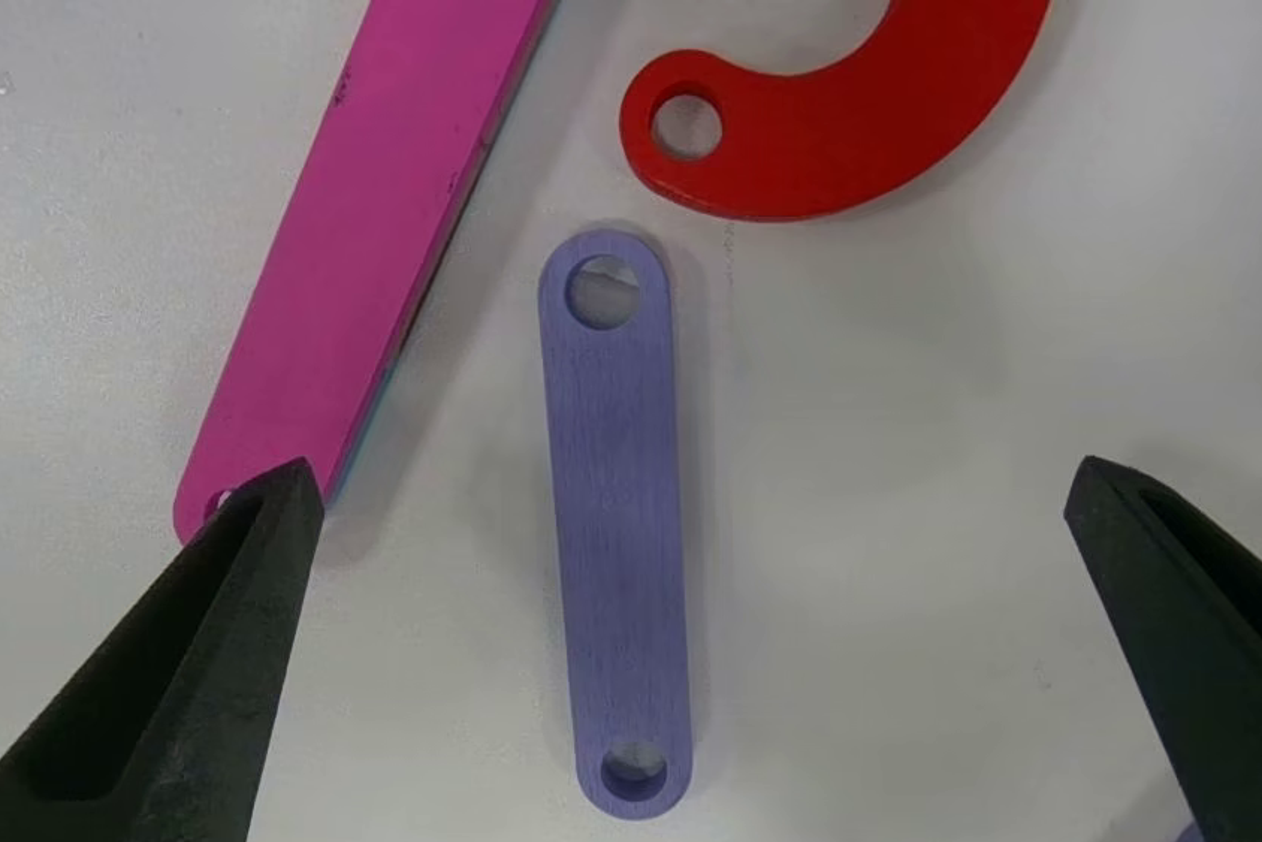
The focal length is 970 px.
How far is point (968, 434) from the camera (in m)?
0.141
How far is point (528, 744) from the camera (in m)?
0.154
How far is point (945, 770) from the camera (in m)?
0.152
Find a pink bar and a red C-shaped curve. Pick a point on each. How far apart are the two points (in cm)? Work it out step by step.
Pink bar: at (441, 50), depth: about 12.3 cm
Red C-shaped curve: at (835, 132), depth: about 12.7 cm
Offset in the image plane: about 5.2 cm
Depth offset = 12.7 - 12.3 = 0.4 cm
Distance = sqrt(offset in the image plane^2 + depth offset^2) = sqrt(5.2^2 + 0.4^2) = 5.2 cm
